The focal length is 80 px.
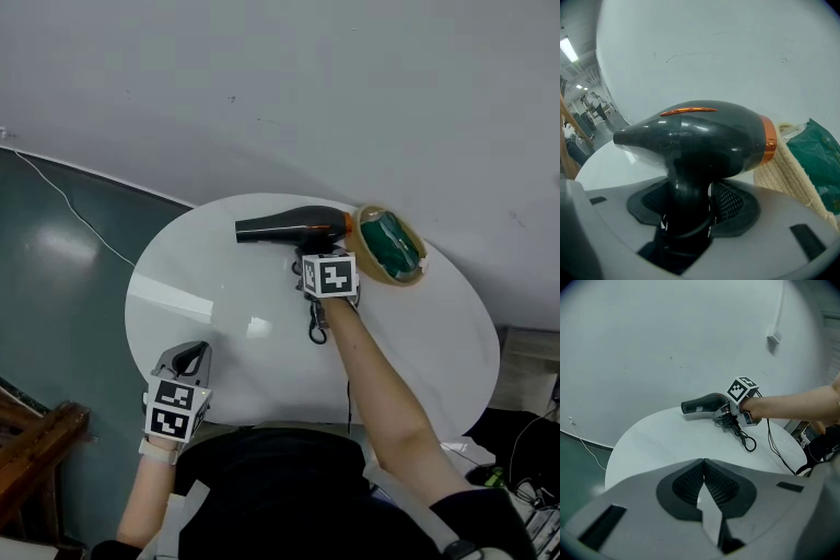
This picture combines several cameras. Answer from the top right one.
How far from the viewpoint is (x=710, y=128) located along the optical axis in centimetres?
6.4

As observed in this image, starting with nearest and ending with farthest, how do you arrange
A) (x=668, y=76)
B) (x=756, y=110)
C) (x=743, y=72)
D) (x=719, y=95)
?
(x=743, y=72) → (x=756, y=110) → (x=719, y=95) → (x=668, y=76)

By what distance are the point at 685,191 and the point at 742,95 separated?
174 millimetres

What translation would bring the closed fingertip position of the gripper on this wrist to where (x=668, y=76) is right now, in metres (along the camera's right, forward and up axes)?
(-0.075, 0.087, 0.236)

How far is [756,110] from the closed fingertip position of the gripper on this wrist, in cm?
16.3

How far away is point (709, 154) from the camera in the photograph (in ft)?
0.224

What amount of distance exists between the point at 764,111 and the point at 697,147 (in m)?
0.147

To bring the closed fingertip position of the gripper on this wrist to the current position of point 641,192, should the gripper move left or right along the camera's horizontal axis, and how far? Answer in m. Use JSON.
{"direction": "left", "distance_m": 0.028}

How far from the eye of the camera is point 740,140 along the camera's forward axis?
66 millimetres

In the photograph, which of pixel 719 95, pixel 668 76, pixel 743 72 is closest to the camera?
pixel 743 72

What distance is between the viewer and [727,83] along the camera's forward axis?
0.448 feet

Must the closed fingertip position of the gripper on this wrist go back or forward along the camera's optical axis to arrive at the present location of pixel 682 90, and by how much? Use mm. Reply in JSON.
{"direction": "forward", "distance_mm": 91}

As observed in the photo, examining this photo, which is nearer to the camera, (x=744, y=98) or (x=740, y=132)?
(x=740, y=132)

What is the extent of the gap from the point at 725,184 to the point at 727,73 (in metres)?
0.175

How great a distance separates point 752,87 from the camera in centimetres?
11.6

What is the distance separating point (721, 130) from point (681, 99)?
19.9 centimetres

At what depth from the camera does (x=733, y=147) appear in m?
0.067

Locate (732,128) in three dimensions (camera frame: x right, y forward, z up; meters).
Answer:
(0.026, 0.065, 0.009)

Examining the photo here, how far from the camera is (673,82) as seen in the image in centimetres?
19.8

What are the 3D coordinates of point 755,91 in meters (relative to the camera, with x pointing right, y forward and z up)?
(0.098, 0.119, 0.083)

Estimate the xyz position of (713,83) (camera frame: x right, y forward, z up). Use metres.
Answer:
(0.029, 0.150, 0.116)

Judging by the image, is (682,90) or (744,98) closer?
(744,98)

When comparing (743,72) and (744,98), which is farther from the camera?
(744,98)

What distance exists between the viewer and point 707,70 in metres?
0.139

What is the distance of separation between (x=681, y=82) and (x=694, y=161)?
0.686ft

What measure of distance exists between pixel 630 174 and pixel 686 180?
6.78 inches

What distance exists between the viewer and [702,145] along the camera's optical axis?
6.6 centimetres
